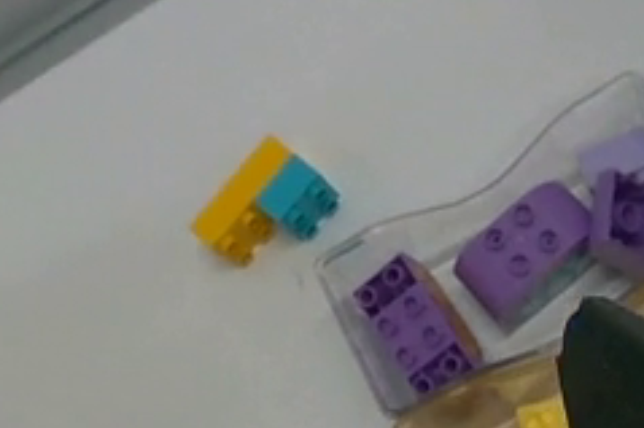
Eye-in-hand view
[request] Is a finger opening of 21 millimetres wide enough for the purple lego at x=524, y=259? True or false?
[reply] False
[request] If the camera stays put, does the purple lego at x=524, y=259 need to go right or left to end up horizontally centred?
[reply] Left
